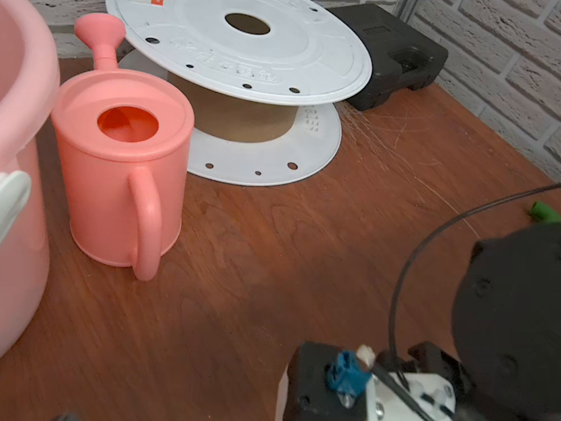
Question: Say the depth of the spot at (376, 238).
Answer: Approximately 41.8 centimeters.

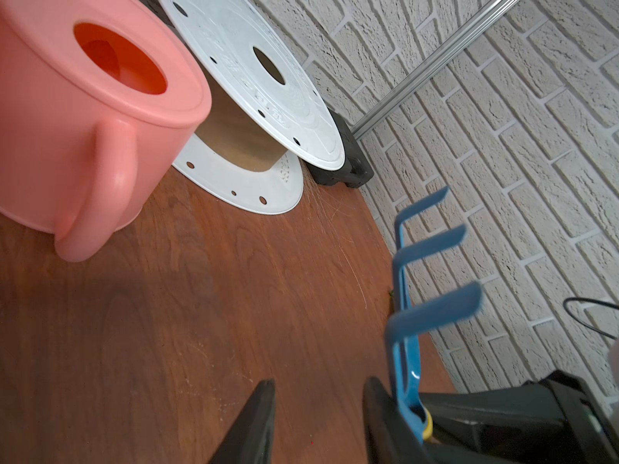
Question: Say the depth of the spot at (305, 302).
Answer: Approximately 32.2 centimeters.

